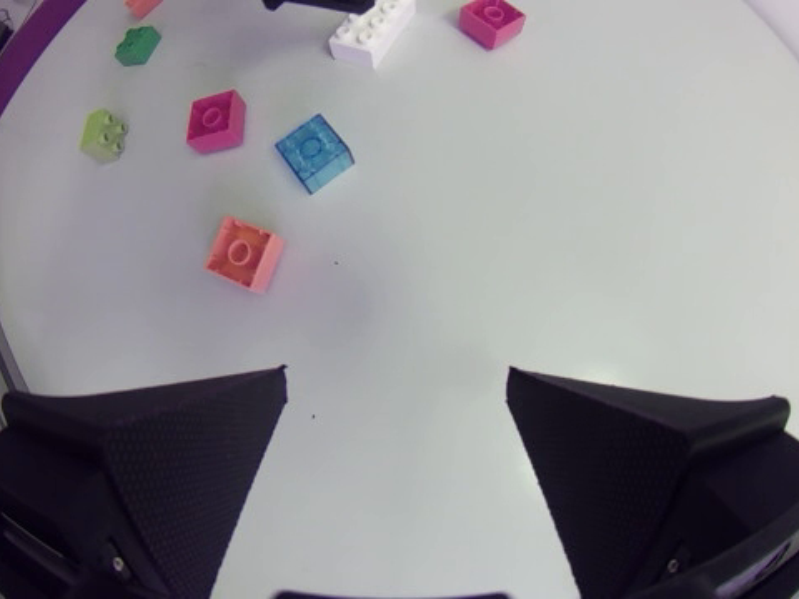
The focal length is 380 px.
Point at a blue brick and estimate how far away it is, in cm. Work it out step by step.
Position in the image: (313, 150)
Endpoints: (293, 169), (338, 136)
Span in pixels = √((338 − 293)² + (169 − 136)²) = 56 px
True span ≈ 2.9 cm
Distance from the camera = focal length × true span ÷ span in pixels = 380 × 2.9 ÷ 56 = 19.7 cm
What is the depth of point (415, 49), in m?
0.22
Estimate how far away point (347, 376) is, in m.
0.19
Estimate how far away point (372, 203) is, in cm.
20.4
